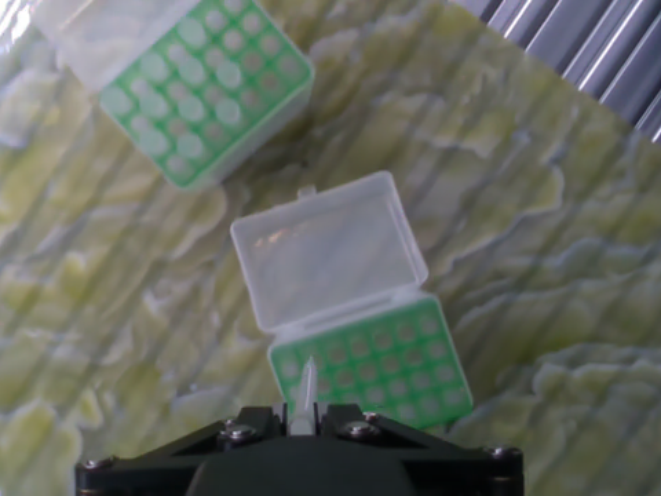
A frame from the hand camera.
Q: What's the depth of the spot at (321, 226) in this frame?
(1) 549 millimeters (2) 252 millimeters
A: 1
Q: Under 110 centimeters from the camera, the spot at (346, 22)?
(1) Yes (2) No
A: 1
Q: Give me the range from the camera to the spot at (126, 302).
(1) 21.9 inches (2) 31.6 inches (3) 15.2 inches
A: 1
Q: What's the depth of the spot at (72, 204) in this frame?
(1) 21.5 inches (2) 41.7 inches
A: 1
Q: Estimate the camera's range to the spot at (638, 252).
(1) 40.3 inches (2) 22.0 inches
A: 2
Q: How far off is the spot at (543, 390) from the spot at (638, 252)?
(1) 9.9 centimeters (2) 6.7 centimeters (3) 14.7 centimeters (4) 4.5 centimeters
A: 3
